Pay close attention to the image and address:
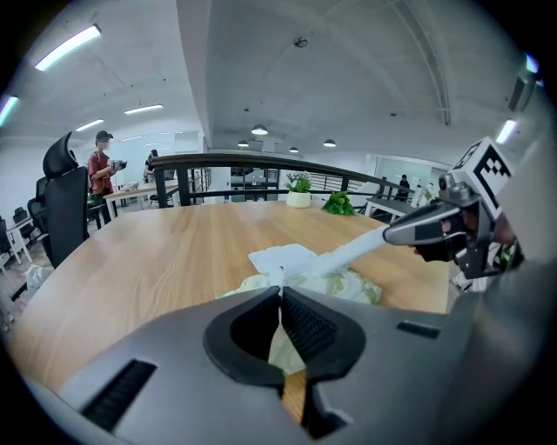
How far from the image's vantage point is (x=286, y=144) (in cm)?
607.6

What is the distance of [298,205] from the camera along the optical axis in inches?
25.81

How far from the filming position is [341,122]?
4082 millimetres

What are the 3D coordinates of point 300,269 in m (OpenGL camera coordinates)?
(0.028, -0.060, -0.160)

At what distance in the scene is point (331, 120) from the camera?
4044 mm

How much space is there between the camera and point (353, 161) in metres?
4.91

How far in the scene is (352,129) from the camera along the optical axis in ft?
13.76

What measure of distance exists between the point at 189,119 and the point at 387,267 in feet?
18.37

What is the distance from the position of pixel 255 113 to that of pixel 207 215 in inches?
202.54

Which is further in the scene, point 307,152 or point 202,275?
point 307,152

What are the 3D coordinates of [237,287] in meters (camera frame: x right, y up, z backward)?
(-0.067, -0.105, -0.196)

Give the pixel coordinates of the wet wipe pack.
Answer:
[347,286]

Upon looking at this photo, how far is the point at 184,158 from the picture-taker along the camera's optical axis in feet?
2.02

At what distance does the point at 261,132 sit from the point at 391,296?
4.65m

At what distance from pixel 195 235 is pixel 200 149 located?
17.612 feet

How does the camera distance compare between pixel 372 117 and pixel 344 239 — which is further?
pixel 372 117

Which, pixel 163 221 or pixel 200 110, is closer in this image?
pixel 163 221

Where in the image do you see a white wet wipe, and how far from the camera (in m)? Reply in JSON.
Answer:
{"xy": [350, 253], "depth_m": 0.161}

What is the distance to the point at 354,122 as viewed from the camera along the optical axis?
3927 millimetres
